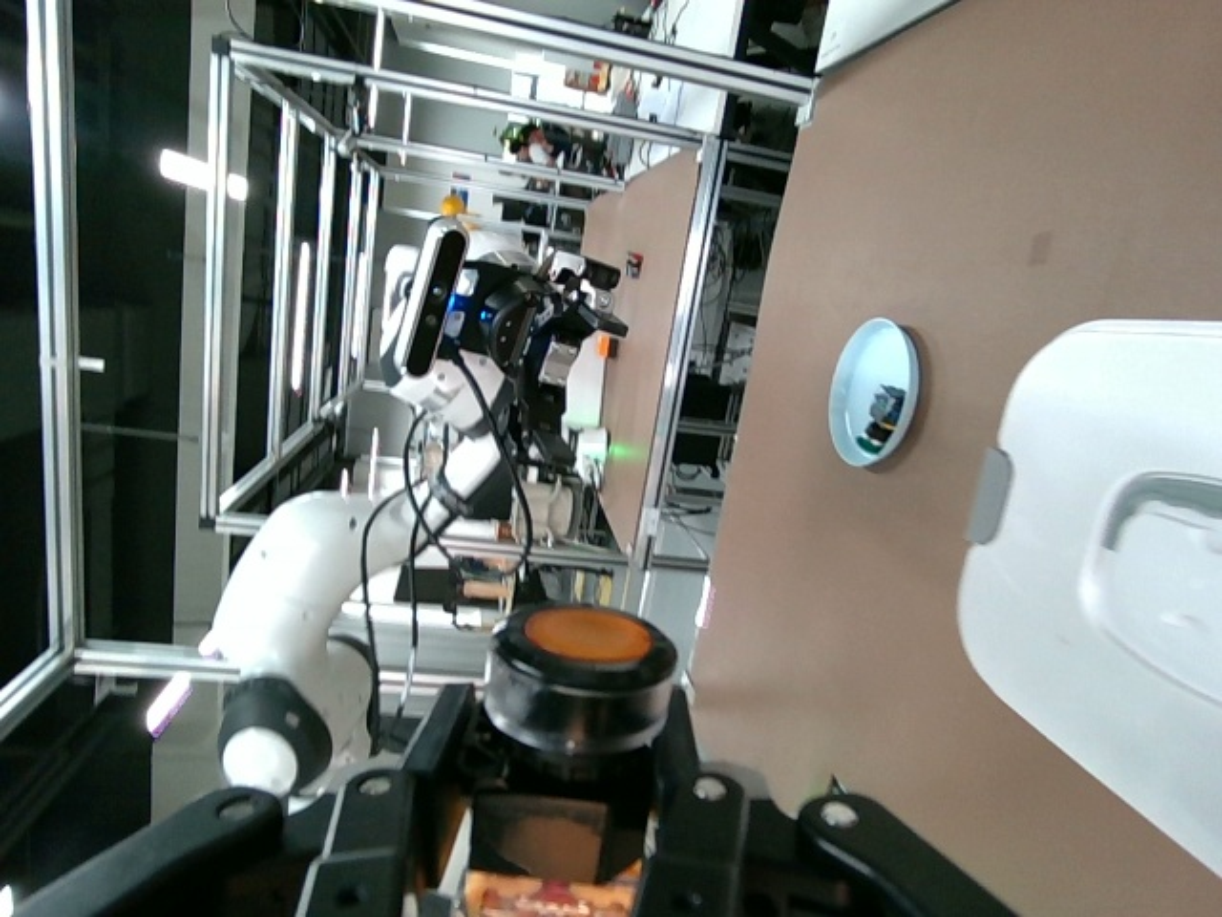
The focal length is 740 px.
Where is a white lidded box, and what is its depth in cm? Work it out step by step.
Pixel: (1125, 574)
Edges: (1089, 323), (1089, 772)
Size in the image = 772 - 323 = 449 px
Physical size ≈ 25.3 cm
Distance from the camera = focal length × physical size / size in the image = 740 × 25.3 / 449 = 41.7 cm
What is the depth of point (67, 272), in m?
1.172
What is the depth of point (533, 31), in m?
1.186
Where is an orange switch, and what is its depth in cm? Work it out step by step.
Pixel: (573, 667)
Edges: (488, 672), (669, 695)
Size in the image = √((669 - 488)² + (695 - 672)²) = 182 px
Physical size ≈ 3.5 cm
Distance from the camera = focal length × physical size / size in the image = 740 × 3.5 / 182 = 14.2 cm
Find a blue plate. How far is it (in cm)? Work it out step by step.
Pixel: (875, 394)
Edges: (850, 465), (897, 324)
Size in the image = √((897 - 850)² + (465 - 324)²) = 149 px
Physical size ≈ 18.6 cm
Distance from the camera = focal length × physical size / size in the image = 740 × 18.6 / 149 = 92.4 cm
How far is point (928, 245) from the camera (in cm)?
86.7
